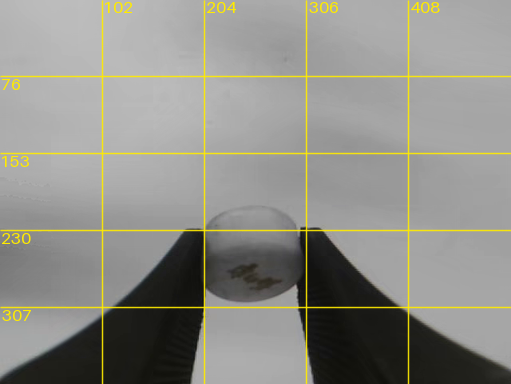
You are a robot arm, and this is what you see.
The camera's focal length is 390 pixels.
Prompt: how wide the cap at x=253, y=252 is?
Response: 0.026 m

